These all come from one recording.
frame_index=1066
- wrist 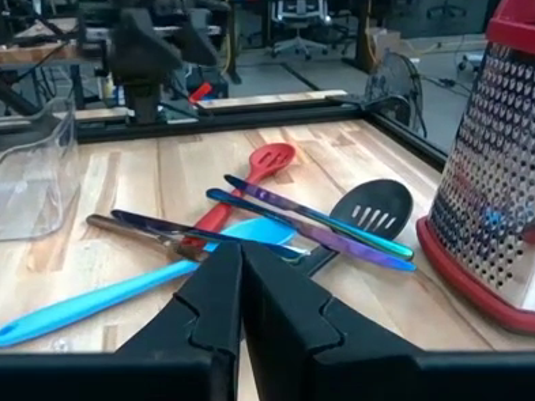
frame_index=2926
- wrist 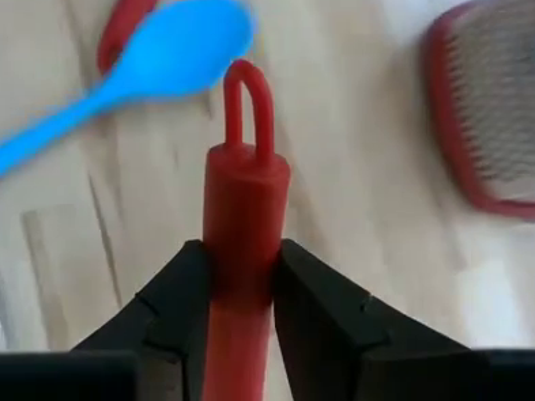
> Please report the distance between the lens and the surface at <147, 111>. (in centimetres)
27.4 centimeters.
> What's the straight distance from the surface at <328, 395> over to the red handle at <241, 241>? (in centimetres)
3.4 centimeters.
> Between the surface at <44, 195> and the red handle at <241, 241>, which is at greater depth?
The surface at <44, 195>.
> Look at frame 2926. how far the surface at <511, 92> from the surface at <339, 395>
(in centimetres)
26.3 centimeters.
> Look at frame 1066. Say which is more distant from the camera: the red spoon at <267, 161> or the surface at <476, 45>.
The surface at <476, 45>.
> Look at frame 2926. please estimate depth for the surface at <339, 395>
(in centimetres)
6.8 centimeters.
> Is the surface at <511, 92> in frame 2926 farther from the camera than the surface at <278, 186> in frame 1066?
No.
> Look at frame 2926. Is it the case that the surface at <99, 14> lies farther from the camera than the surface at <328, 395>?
Yes.
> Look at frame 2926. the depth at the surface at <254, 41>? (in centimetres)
30.1 centimeters.
